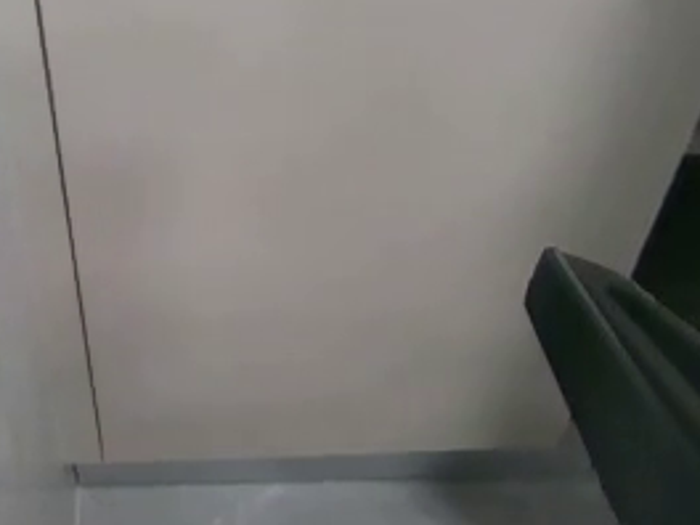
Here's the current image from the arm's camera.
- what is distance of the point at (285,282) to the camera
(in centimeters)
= 61.9
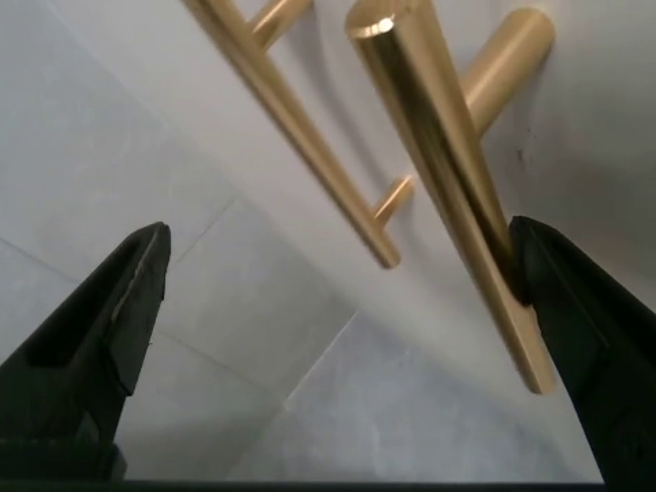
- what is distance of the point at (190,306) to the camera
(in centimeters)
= 62.1
